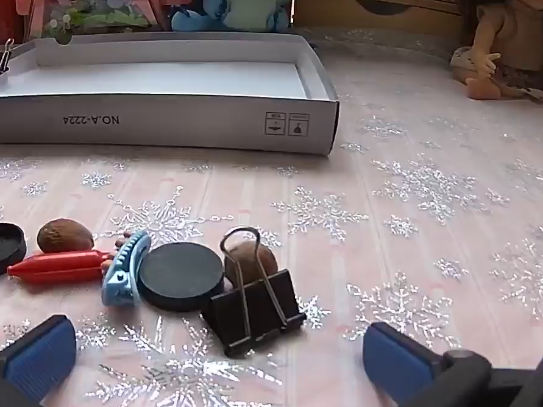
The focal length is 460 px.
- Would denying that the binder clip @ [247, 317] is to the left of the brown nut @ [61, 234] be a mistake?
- No
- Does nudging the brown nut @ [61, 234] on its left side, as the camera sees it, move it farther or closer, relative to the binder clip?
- Closer
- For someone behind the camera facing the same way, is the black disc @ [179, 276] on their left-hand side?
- Yes
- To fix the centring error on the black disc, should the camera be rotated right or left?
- Left
